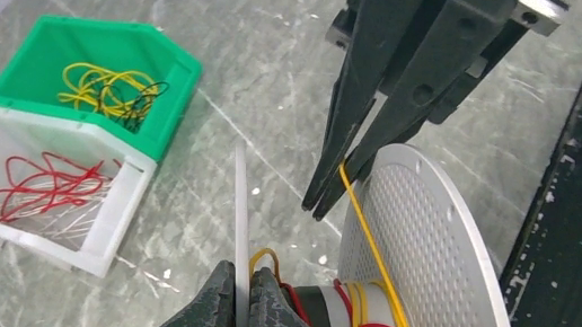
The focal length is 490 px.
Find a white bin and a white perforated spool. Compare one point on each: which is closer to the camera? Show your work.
White bin: pixel (6, 133), depth ≈ 49.5 cm
White perforated spool: pixel (428, 236), depth ≈ 16.9 cm
Compare the depths: 16.9 < 49.5
Answer: white perforated spool
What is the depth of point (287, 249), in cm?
43.3
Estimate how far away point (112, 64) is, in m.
0.547
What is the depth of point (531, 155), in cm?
42.6
